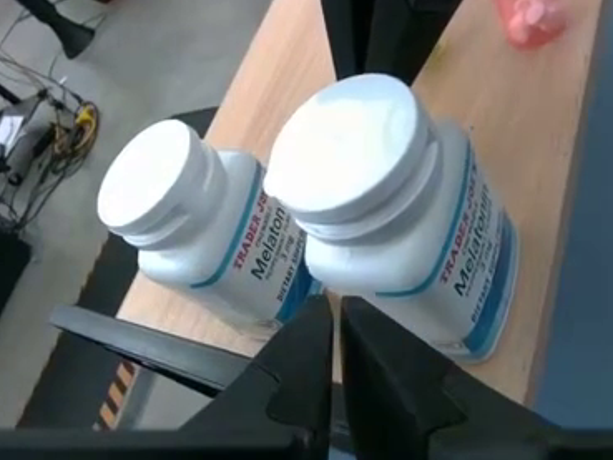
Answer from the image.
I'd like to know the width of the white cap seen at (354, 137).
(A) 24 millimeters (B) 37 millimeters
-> B
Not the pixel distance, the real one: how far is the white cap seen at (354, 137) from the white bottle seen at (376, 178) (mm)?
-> 14 millimeters
